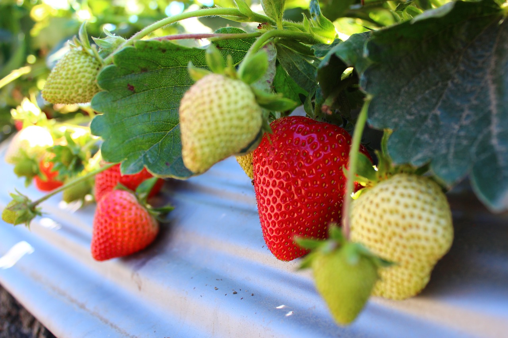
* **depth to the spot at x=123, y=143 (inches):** 8.0
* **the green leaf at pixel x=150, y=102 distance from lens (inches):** 7.9
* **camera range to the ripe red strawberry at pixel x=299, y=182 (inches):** 7.5
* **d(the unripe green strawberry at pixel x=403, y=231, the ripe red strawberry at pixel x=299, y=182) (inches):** 1.8
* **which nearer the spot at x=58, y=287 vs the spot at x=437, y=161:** spot at x=437, y=161
